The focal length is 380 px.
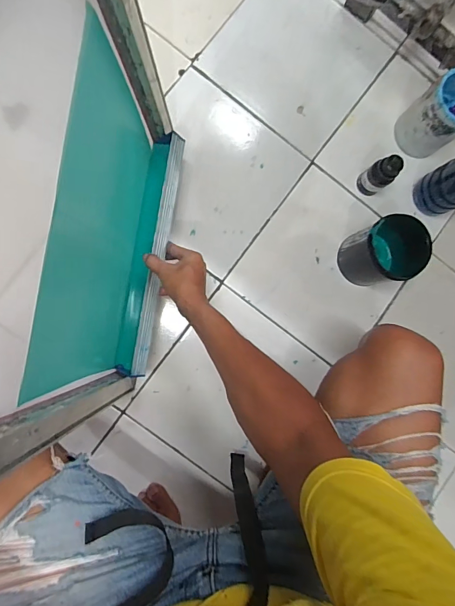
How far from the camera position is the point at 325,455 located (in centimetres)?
37.5

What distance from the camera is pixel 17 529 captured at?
39.8 centimetres

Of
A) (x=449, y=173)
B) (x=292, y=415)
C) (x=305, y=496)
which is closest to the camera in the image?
(x=305, y=496)

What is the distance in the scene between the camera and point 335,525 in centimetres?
28.5

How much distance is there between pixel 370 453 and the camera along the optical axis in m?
0.420

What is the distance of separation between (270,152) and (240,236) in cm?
17.6

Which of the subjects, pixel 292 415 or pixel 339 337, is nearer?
pixel 292 415

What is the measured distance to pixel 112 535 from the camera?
17.09 inches

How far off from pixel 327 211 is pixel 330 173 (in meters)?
0.079

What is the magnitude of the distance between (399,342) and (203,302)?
0.838ft

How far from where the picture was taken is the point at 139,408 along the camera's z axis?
696mm

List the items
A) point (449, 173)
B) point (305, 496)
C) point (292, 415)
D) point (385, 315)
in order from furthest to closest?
point (385, 315) → point (449, 173) → point (292, 415) → point (305, 496)

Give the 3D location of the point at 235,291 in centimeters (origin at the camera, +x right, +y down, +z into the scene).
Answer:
(1.5, -2.2, 72.5)

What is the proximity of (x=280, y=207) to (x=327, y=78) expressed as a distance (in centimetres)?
28.3

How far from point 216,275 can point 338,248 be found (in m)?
0.245

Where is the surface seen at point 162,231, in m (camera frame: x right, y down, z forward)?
(-0.103, -0.113, 0.602)

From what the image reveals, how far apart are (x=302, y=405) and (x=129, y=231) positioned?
39.0 centimetres

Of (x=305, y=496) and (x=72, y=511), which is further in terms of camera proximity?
(x=72, y=511)

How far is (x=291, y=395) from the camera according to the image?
42.8 centimetres

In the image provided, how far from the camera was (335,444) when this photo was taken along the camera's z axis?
15.22 inches

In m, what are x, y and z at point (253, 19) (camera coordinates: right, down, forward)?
(0.051, -0.554, 0.739)

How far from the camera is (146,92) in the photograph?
50.2 cm
